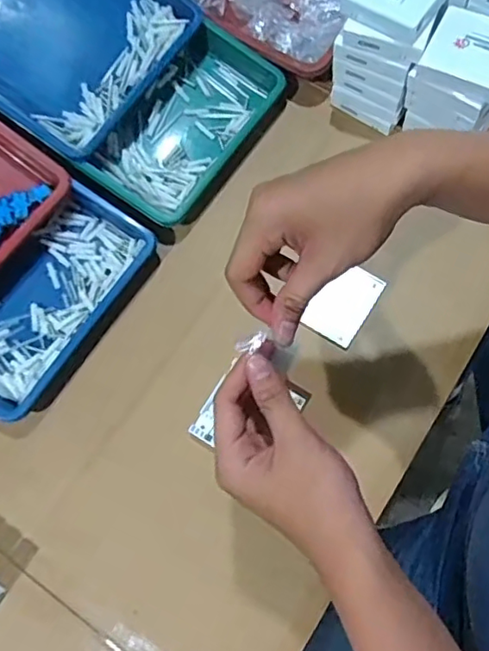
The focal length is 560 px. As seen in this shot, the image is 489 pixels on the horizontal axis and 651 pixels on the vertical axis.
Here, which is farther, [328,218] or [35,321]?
[35,321]

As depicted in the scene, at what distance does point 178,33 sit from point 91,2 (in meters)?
0.107

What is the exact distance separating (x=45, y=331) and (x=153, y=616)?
0.302 m

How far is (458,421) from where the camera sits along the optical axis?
45.67 inches

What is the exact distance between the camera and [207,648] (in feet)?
1.717

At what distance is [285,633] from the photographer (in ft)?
1.752

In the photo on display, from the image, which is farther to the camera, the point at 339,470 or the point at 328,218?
the point at 339,470

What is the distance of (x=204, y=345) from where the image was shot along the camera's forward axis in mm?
657

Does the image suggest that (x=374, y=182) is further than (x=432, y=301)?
No

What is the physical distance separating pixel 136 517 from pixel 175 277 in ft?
0.830

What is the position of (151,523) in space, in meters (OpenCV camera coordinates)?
(-0.084, 0.188, 0.573)

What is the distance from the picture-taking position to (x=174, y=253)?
0.645 m

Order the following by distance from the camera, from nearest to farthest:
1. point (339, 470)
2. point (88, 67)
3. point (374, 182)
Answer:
point (374, 182) < point (339, 470) < point (88, 67)

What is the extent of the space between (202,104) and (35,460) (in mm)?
437

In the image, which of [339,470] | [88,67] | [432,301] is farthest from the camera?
[88,67]

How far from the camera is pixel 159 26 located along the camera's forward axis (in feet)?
2.143

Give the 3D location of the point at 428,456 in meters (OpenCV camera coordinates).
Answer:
(0.401, 0.275, 1.181)

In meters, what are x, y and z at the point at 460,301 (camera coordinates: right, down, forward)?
(0.238, -0.029, 0.582)

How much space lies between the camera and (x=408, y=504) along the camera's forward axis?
1.177 meters

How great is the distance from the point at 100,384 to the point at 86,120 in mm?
293

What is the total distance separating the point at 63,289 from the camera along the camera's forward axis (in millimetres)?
636

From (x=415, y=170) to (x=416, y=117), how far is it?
33.1cm

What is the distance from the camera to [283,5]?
2.272 ft
